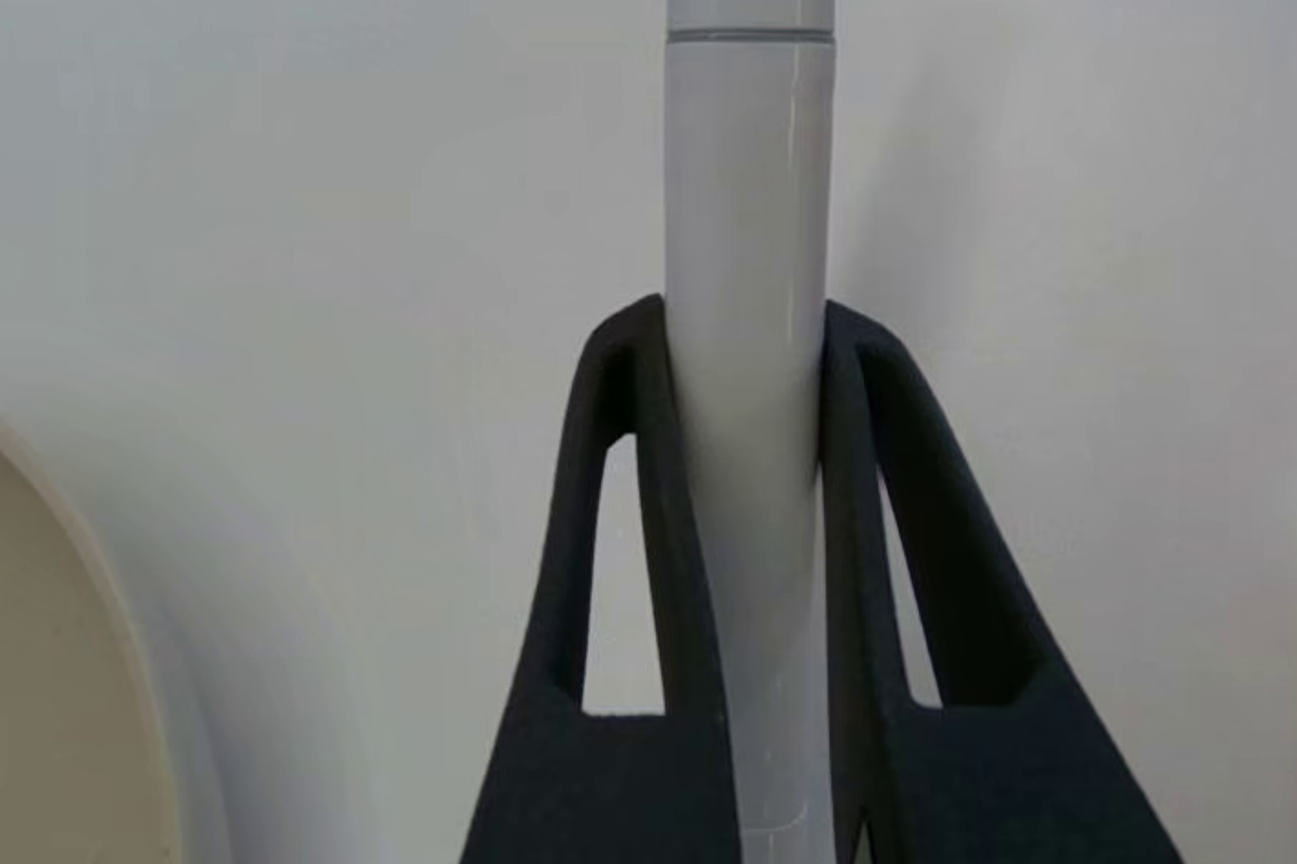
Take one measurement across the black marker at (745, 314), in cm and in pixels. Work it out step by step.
Actual size ≈ 1.5 cm
Endpoints: (667, 315), (823, 314)
Size in pixels = √((823 - 667)² + (315 - 314)²) = 156 px
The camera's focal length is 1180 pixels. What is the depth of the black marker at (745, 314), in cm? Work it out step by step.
Distance from the camera = focal length · actual size / size in pixels = 1180 · 1.5 / 156 = 11.3 cm
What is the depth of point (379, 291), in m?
0.216
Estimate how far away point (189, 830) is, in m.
0.149
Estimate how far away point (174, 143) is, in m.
0.243
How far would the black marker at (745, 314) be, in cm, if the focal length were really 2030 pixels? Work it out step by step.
Distance from the camera = focal length · actual size / size in pixels = 2030 · 1.5 / 156 = 19.5 cm
